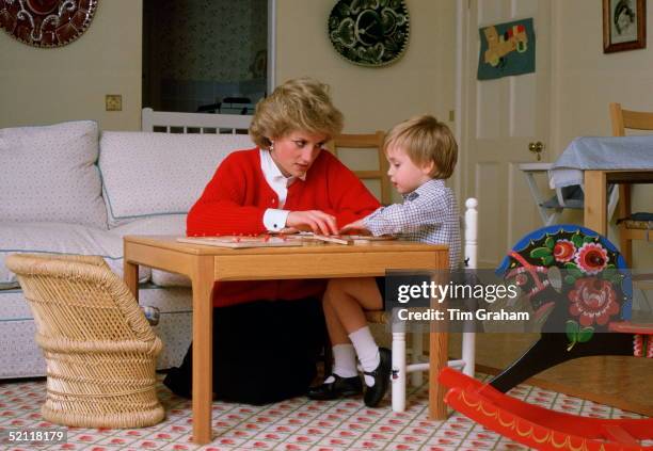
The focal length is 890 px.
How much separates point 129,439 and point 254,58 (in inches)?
252

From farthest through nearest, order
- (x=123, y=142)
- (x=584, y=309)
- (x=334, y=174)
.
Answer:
(x=123, y=142) → (x=334, y=174) → (x=584, y=309)

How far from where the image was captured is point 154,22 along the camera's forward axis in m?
8.07

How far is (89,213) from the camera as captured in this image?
331 cm

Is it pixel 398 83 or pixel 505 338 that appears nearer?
pixel 505 338

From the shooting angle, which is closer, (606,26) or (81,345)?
(81,345)

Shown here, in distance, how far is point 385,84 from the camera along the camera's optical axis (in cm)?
629

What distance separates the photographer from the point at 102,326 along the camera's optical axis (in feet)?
7.01

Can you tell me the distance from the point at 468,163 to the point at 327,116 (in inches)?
146

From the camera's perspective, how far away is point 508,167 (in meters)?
5.65

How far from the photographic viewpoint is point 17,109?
17.4ft

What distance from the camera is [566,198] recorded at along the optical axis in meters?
4.61

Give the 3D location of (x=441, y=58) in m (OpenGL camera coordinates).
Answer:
(0.82, 1.19, -6.37)

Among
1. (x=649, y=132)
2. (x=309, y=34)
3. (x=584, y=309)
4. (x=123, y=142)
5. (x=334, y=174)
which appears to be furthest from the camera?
(x=309, y=34)

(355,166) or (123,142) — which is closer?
(123,142)

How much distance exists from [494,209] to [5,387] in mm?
3771

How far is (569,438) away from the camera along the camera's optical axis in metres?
1.73

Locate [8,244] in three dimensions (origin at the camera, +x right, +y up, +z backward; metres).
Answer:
(-0.97, -0.06, -2.73)

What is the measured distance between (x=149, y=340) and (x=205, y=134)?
1.60m

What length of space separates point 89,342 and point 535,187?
340 cm

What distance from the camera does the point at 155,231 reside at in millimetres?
3039

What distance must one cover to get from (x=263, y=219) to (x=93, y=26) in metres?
3.56

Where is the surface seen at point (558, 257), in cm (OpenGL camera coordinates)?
(56, -8, -217)
